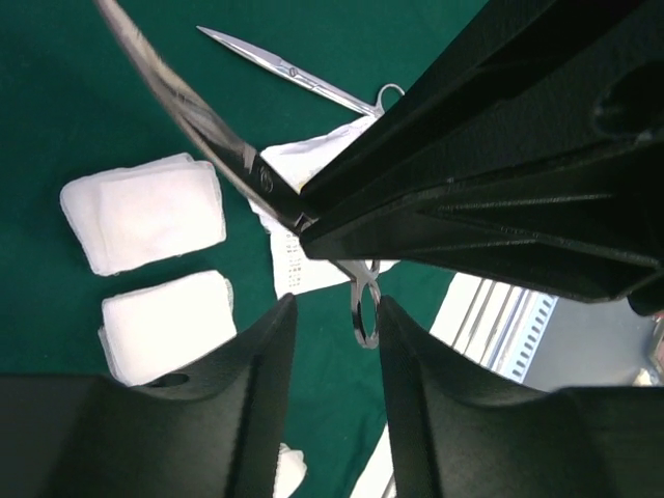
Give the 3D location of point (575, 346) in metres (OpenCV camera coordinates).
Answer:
(0.297, 0.118, 0.504)

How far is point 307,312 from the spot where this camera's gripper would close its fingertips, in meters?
0.146

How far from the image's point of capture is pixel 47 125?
0.196 meters

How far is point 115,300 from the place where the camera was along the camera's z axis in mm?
216

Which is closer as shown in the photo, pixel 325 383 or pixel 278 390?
pixel 278 390

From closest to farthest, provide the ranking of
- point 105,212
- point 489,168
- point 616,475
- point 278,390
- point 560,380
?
point 616,475 → point 489,168 → point 278,390 → point 105,212 → point 560,380

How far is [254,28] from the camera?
242mm

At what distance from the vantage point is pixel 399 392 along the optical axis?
0.310ft

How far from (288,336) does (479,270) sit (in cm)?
6.0

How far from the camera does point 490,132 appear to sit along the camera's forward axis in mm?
69

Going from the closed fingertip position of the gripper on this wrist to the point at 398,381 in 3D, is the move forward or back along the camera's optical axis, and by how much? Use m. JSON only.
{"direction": "back", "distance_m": 0.054}

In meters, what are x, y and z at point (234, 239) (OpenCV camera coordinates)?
(-0.066, -0.008, 0.255)

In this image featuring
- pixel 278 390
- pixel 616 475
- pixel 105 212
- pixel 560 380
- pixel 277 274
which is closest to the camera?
pixel 616 475

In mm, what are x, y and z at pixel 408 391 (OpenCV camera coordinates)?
(14, 29, 84)

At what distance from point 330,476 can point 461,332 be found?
0.176 meters

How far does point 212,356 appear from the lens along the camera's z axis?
9.0cm

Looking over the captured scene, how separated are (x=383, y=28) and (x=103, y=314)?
26.2 centimetres

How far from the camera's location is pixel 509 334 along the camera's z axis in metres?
0.430

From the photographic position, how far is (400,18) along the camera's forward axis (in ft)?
0.974

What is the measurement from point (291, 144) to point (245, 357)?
0.200 meters

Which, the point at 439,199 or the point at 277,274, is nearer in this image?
the point at 439,199

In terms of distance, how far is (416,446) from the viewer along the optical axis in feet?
0.245

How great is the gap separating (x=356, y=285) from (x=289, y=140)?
0.499ft

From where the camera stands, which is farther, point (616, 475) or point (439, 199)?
point (439, 199)

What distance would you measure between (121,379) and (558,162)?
23.1cm

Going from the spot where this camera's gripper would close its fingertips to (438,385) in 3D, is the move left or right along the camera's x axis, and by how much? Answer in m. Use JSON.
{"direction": "right", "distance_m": 0.019}

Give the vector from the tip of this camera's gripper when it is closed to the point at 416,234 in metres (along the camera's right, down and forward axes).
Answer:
(0.020, -0.025, -0.051)
